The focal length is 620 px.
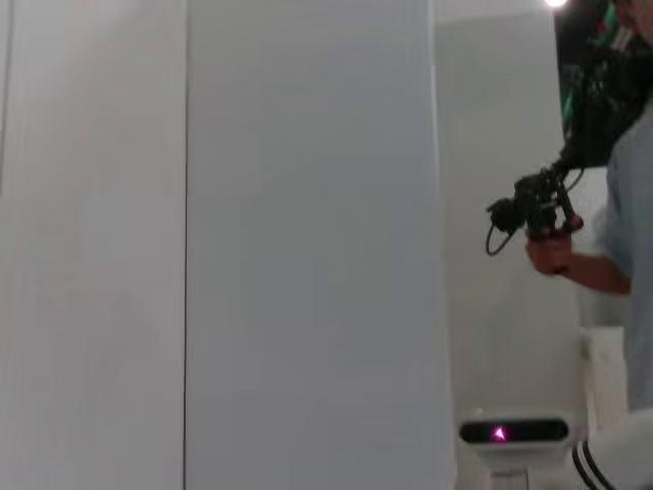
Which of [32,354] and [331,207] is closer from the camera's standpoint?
[32,354]

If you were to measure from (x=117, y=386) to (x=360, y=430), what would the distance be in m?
0.33

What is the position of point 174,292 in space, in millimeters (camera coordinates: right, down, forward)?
(-211, 64, 907)

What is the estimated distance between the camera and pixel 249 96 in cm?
97.7

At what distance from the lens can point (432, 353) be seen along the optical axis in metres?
0.87

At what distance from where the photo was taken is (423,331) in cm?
87.6

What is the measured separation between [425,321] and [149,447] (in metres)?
0.41

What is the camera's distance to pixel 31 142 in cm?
62.2

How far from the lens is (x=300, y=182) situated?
0.94 meters

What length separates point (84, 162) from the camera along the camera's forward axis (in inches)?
27.85

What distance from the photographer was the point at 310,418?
880 mm

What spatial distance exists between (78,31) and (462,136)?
146.4 cm

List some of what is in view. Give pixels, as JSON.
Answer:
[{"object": "person", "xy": [603, 256]}]

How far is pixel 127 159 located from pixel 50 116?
5.98 inches

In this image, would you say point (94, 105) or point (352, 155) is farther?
point (352, 155)

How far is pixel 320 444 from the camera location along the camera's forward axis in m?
0.87

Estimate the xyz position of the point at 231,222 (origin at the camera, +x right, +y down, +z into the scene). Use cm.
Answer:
(-13.5, -4.1, 94.8)
